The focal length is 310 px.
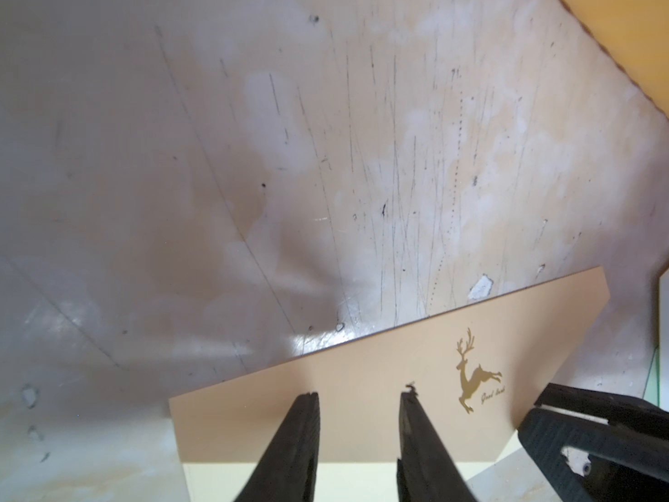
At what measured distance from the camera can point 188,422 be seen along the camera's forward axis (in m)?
0.10

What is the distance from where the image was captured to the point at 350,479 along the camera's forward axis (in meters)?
0.14

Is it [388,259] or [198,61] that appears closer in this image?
[198,61]

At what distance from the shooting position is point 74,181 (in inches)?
2.77

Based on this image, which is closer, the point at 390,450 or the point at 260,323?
the point at 260,323

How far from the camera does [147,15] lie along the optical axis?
6.6 cm

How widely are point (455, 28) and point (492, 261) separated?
0.283 ft

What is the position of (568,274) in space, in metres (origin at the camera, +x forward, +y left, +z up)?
(0.160, -0.128, -0.012)

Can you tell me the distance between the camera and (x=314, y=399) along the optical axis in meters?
0.10

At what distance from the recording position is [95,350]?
0.272 feet

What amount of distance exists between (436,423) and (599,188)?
0.14m

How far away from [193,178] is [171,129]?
0.037 ft

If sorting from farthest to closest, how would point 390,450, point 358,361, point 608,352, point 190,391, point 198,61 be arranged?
point 608,352, point 390,450, point 358,361, point 190,391, point 198,61

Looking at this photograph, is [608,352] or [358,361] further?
[608,352]

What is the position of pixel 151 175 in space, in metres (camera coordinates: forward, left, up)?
(0.075, 0.043, 0.017)

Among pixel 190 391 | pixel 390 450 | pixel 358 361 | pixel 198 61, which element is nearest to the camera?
pixel 198 61

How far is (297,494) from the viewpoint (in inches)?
2.83

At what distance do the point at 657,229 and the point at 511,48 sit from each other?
0.585 ft

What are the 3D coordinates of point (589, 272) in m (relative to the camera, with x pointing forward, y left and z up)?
(0.167, -0.147, -0.012)

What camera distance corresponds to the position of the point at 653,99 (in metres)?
0.14

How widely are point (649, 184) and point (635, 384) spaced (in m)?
0.18

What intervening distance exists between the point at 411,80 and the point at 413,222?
43 mm

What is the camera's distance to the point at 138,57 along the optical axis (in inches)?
2.65
